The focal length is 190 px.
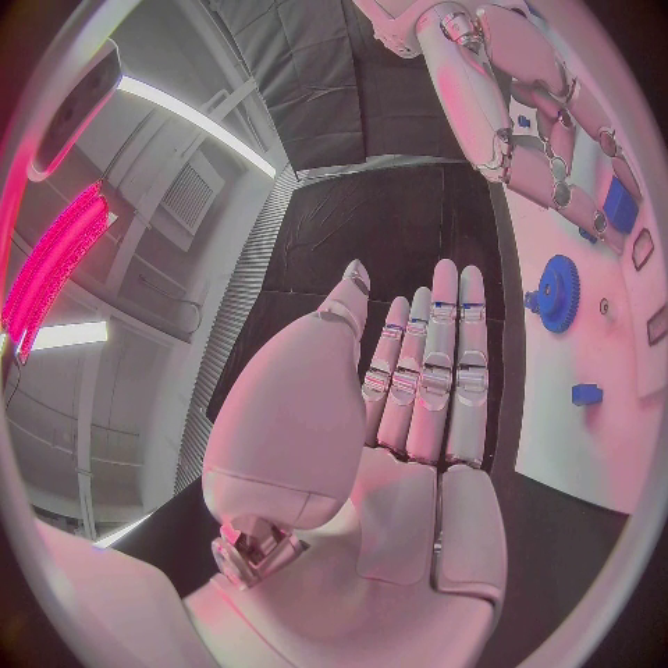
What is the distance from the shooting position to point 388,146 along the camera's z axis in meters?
1.020

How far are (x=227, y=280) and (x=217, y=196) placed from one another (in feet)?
3.499

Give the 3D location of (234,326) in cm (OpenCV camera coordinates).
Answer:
(-77.1, -6.6, 129.2)

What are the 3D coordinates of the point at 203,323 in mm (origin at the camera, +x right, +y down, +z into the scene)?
(-1266, -105, 1527)

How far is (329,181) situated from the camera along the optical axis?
1.198 m

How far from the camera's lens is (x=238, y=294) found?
54.09 inches

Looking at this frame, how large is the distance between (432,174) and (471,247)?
48.5 centimetres

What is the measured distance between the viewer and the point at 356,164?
3.759ft

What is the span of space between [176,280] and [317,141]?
68.87 inches

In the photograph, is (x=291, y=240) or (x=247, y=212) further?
(x=247, y=212)

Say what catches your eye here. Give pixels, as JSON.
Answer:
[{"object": "blue gear", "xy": [555, 291]}]

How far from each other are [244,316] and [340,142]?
1.198m

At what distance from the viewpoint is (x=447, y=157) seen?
0.934 m

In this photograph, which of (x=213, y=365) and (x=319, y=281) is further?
(x=213, y=365)

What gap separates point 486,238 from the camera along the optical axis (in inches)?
24.94

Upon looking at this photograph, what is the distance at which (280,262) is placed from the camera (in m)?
1.173

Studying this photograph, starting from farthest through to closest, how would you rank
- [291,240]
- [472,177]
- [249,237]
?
[249,237], [291,240], [472,177]

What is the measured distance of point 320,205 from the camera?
1.150 meters
